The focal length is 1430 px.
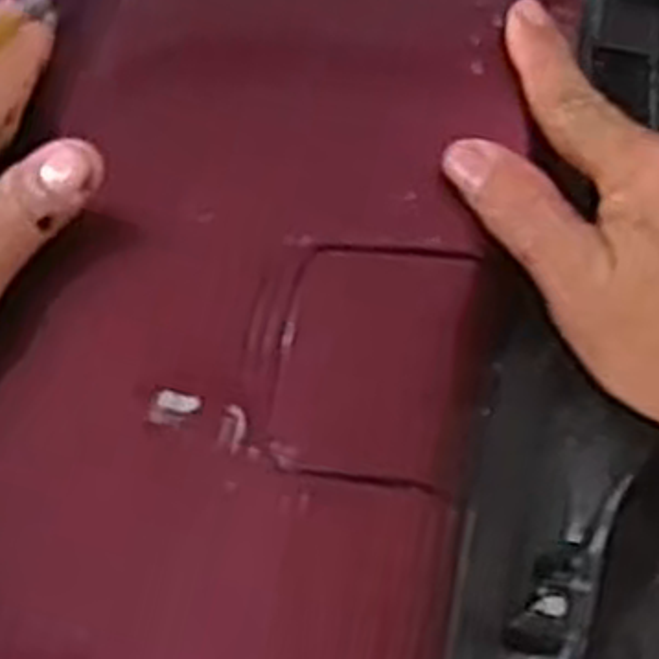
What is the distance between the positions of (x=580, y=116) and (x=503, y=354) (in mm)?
79

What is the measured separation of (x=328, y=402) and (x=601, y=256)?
93 mm

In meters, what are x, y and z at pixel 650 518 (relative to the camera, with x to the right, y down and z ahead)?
(0.095, 0.056, 0.432)

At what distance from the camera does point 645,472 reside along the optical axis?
43.1 centimetres

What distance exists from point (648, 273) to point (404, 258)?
7.8 centimetres

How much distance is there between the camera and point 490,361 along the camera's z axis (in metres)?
0.449

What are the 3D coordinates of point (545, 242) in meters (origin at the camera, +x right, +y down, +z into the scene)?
(0.065, -0.027, 0.432)

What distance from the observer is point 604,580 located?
0.422m

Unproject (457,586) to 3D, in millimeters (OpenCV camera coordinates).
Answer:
(38, 76, 430)

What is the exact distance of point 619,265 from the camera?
417 mm

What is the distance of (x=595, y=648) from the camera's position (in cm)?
42.2

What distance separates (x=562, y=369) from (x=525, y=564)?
61 millimetres

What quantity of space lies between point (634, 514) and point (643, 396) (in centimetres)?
4.1

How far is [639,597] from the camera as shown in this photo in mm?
433

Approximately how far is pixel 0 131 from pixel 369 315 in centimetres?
13.9

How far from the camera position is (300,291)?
0.445 m

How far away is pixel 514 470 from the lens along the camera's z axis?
17.25 inches

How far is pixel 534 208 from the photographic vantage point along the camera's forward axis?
43.5 cm
